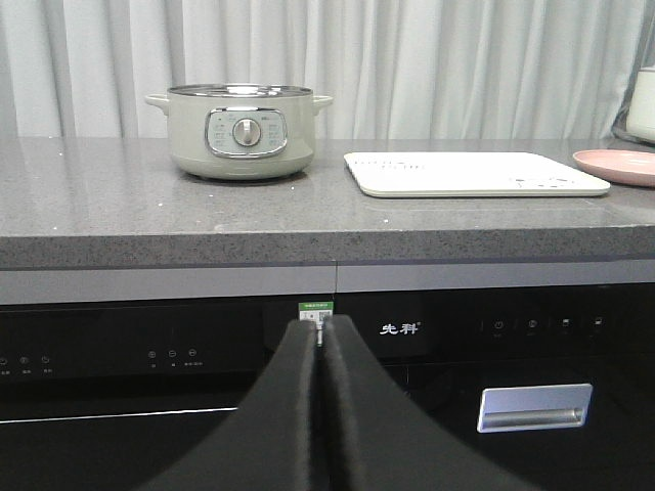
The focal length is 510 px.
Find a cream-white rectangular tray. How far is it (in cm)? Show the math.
Location: (385, 174)
Opposite edges: (352, 174), (587, 174)
Size in pixels = 587 - 352 = 235 px
Physical size ≈ 38.3 cm
Distance = focal length · physical size / size in pixels = 510 · 38.3 / 235 = 83.1 cm
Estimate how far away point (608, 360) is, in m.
0.71
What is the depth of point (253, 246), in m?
0.59
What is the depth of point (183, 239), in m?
0.58
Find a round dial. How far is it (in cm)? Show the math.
Location: (247, 132)
Opposite edges: (232, 132), (260, 132)
Size in pixels = 260 - 232 = 28 px
Physical size ≈ 3.9 cm
Distance = focal length · physical size / size in pixels = 510 · 3.9 / 28 = 71.0 cm
